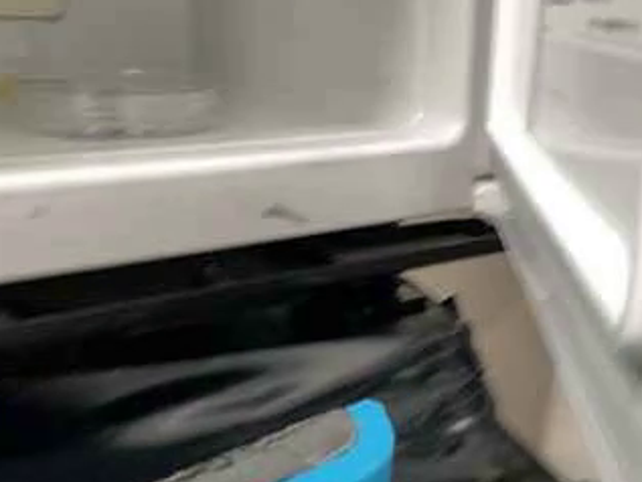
(1) Please compare the surface at (270,395) and the surface at (397,298) and say which is nearer to the camera. Reply in plain English.
Solution: Between the surface at (270,395) and the surface at (397,298), the one that comes first in depth is the surface at (270,395).
(2) checking depth order, the surface at (1,7) or the surface at (306,152) nearer the camera? Reply in plain English.
Solution: Between the surface at (306,152) and the surface at (1,7), the nearer to the camera turns out to be the surface at (306,152).
(3) what depth is the surface at (116,329) at
(Unit: mm) Roughly is fine. Reply in plain English.
Solution: Looking through the camera, the surface at (116,329) is about 339 millimetres away.
